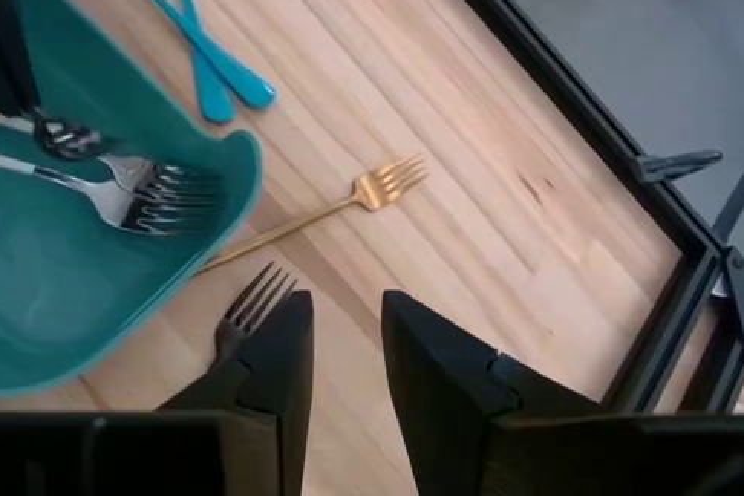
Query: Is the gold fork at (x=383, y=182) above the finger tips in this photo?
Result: Yes.
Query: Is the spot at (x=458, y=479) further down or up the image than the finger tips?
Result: The spot at (x=458, y=479) is further down in the image.
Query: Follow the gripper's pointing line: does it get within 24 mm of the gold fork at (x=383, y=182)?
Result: No.
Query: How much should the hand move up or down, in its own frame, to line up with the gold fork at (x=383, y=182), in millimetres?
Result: It's 34 mm down.
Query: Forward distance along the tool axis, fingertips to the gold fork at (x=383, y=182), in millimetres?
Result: The gold fork at (x=383, y=182) is 220 mm ahead.
